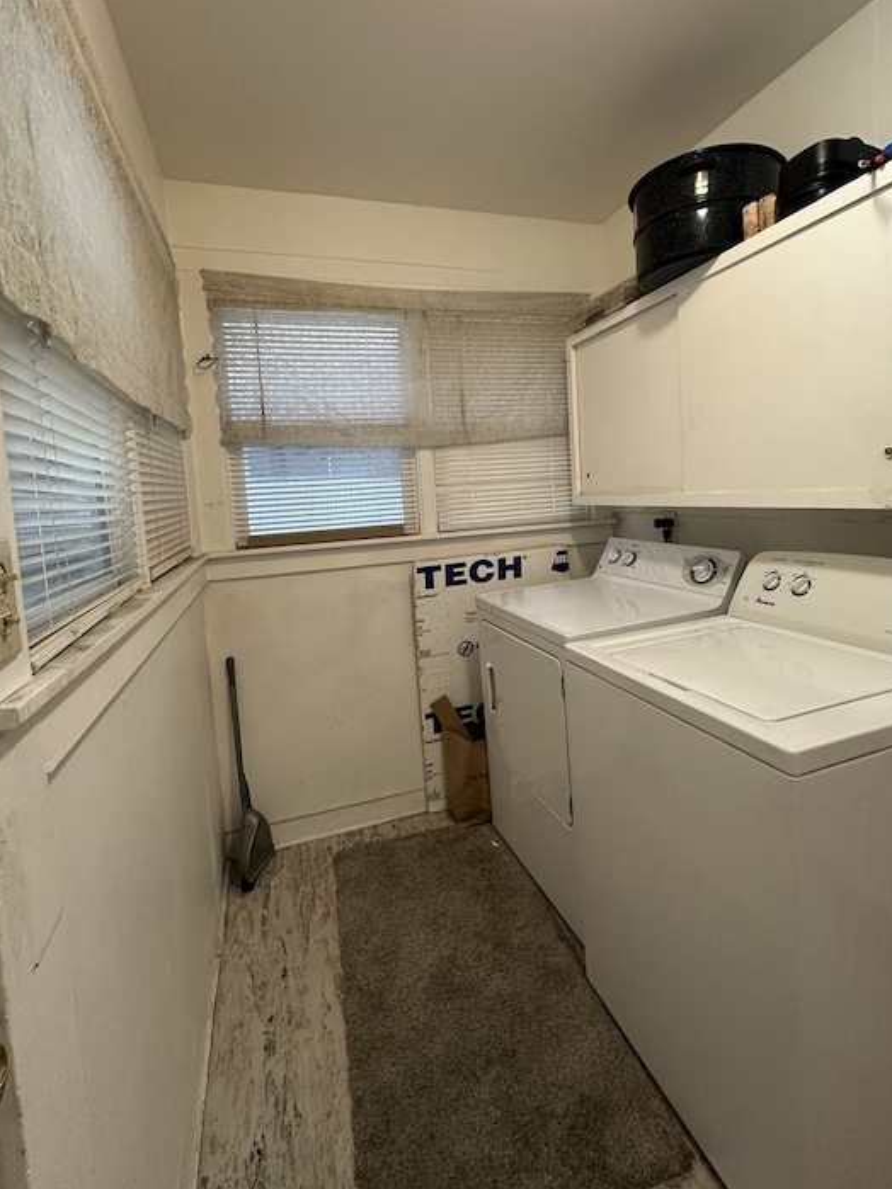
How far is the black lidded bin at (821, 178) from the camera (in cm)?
126.8
